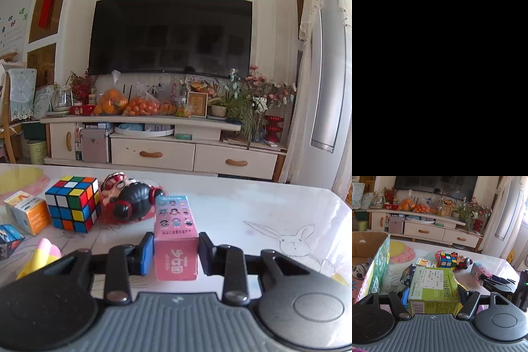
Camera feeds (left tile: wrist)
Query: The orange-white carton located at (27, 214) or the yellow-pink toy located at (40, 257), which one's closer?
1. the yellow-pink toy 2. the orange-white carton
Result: 1
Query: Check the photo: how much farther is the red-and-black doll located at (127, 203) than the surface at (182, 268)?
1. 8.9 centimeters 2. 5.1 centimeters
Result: 1
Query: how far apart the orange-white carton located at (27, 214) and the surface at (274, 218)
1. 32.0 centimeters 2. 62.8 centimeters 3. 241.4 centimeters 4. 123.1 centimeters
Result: 1
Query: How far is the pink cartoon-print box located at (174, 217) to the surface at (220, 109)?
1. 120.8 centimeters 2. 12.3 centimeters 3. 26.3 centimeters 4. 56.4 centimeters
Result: 1
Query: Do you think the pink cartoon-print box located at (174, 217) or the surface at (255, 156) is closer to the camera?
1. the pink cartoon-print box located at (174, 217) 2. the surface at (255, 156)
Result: 1
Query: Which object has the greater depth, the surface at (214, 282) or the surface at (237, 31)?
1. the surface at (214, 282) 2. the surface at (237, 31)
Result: 2
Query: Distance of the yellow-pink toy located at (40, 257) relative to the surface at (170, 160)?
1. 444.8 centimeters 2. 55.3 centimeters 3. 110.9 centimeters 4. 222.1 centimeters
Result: 3
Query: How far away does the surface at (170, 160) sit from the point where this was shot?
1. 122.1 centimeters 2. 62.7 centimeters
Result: 1
